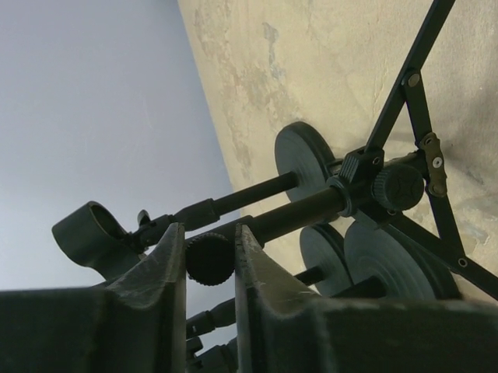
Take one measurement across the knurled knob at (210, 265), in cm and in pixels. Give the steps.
Physical span ≈ 1.9 cm
Edges: (210, 232), (210, 285)
Apparent span = 285 - 232 = 53 px
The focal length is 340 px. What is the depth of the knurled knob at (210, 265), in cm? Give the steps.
Distance = focal length × physical span / apparent span = 340 × 1.9 / 53 = 12.2 cm
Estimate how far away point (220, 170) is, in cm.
78.5
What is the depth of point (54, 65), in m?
0.66
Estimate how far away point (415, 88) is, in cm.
15.0
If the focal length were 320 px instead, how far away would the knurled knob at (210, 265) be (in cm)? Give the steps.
Distance = focal length × physical span / apparent span = 320 × 1.9 / 53 = 11.5 cm
